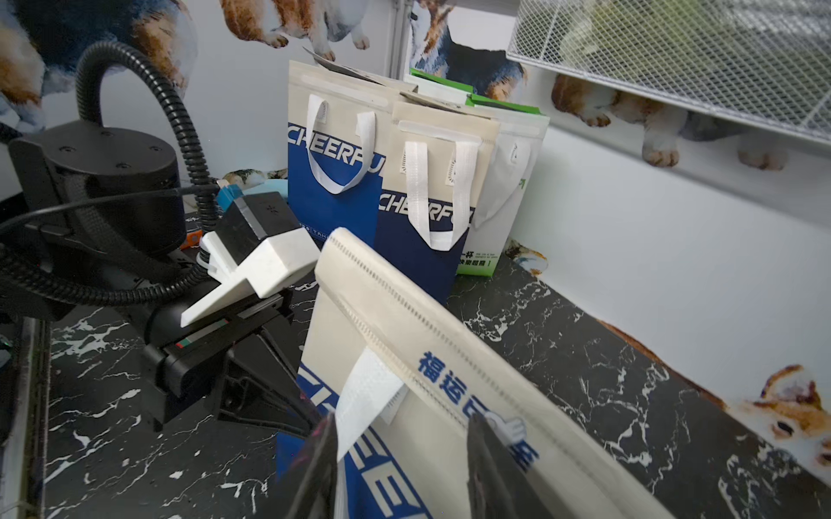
forward fingertip travel left to the bag at pixel 442,141 ... 10.9 in.
forward fingertip travel left to the white woven handle at pixel 365,128 ... 15.0 in.
the white woven handle at pixel 365,128 side relative to gripper (left/right) ... Left.
lateral correction for the bag at pixel 442,141 ... Right.
Fingers up or down in cam image for the bag at pixel 442,141 ... Up.
